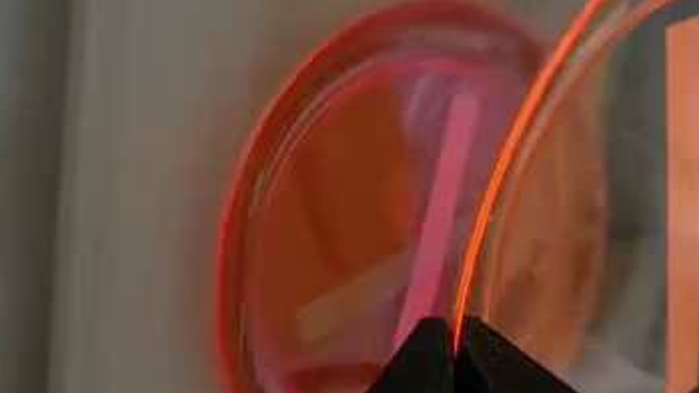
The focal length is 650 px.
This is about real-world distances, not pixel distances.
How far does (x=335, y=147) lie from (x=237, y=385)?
7.3 cm

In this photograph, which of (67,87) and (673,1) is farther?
(67,87)

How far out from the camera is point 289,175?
186 millimetres

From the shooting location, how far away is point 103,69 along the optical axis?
6.18 inches

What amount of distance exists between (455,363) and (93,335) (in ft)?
0.34

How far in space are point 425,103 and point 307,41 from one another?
44 mm

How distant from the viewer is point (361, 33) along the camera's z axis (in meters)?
0.19

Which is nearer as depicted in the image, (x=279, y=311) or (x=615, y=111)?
(x=615, y=111)

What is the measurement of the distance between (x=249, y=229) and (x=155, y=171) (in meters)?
0.03

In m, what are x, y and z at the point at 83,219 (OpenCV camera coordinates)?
(-0.062, 0.006, 0.157)

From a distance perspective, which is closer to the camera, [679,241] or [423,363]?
[423,363]

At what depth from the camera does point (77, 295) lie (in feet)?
0.51

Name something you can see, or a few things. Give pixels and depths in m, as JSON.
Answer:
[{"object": "red plate", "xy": [335, 231], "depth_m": 0.194}, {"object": "translucent orange plate", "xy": [693, 171], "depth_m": 0.154}]

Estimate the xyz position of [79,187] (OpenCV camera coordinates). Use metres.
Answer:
(-0.063, -0.002, 0.156)

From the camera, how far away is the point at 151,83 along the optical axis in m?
0.16

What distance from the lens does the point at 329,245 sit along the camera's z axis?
0.19m

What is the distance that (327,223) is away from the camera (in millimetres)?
193

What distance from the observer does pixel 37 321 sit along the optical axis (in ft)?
0.62
